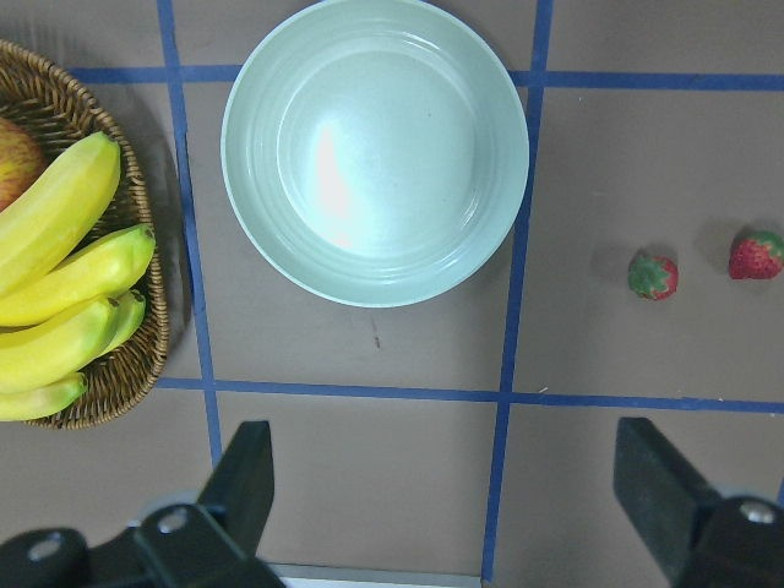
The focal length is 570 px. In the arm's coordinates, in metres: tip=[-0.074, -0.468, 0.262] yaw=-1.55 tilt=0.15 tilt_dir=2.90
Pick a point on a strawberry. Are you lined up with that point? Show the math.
Strawberry: at (757, 251)
Where the gripper would land: (439, 221)
Offset right in the image ≈ 0.209 m
Offset up in the image ≈ -0.019 m
Image right, in the arm's axes = (cos(yaw), sin(yaw)) = (cos(-1.55), sin(-1.55)) = (0.021, -1.000)
Image up, in the arm's axes = (-sin(yaw), cos(yaw)) = (1.000, 0.021)
Move = offset right · image right + offset up · image up = 0.209 · (0.021, -1.000) + (-0.019) · (1.000, 0.021) = (-0.015, -0.209) m
Goal = tip + move = (-0.074, -0.468) + (-0.015, -0.209) = (-0.089, -0.677) m
Distance to move = √((-0.015)² + (-0.209)²) = 0.210 m
Lined up (within 0.02 m)? 0.210 ≥ 0.02, so no
